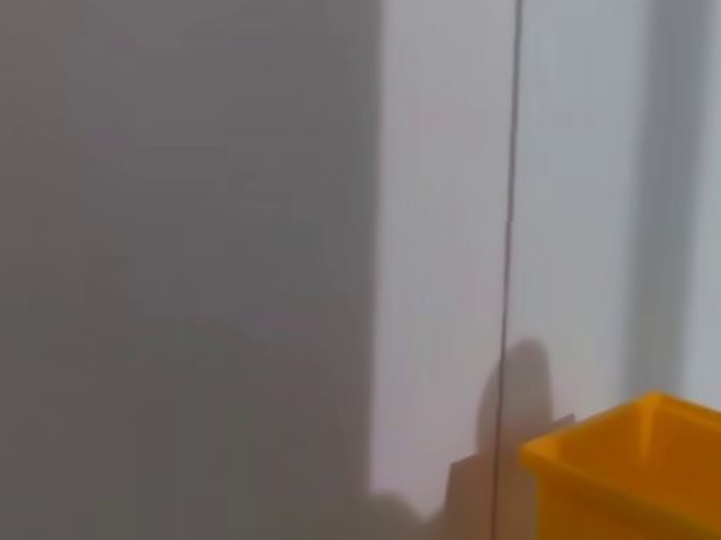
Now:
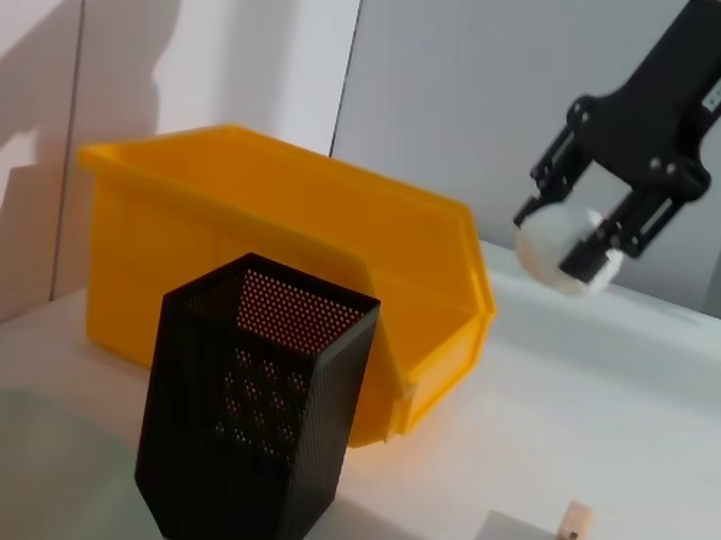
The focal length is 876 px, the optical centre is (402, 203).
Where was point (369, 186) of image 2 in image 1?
out of view
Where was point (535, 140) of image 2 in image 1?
out of view
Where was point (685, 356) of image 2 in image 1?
out of view
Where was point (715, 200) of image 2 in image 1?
out of view
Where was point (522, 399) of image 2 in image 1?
out of view
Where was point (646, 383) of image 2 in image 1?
out of view
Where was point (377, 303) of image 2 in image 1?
out of view
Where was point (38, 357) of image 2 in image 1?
out of view
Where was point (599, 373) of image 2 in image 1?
out of view
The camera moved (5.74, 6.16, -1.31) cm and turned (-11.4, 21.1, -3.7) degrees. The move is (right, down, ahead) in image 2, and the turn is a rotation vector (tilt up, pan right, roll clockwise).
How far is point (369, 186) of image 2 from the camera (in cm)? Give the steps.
Same point in image 1: out of view, so can't triangulate
Depth ≈ 55.1 cm
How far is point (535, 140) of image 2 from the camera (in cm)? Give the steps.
Same point in image 1: out of view, so can't triangulate
Depth ≈ 85.3 cm
